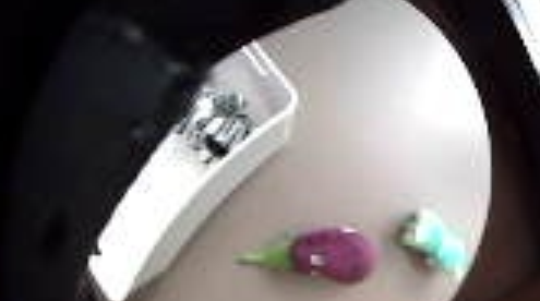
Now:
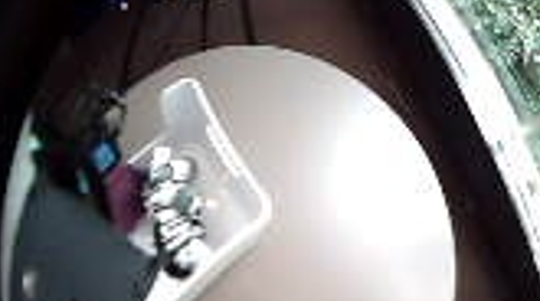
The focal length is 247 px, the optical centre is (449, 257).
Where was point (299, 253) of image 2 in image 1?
[328, 150]
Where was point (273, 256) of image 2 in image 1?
[301, 152]
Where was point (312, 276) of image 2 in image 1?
[340, 173]
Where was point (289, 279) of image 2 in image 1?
[316, 175]
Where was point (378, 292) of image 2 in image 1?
[406, 196]
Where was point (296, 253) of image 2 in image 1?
[324, 150]
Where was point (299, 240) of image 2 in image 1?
[328, 137]
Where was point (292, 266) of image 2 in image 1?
[320, 162]
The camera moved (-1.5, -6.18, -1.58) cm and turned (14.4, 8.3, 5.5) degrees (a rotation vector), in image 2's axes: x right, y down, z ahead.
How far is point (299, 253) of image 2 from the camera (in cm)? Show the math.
Match in image 1: (328, 150)
Lens distortion: too large to triangulate
Depth: about 40.6 cm
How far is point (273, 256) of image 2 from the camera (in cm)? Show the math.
Match in image 1: (301, 152)
Lens distortion: too large to triangulate
Depth: about 37.6 cm
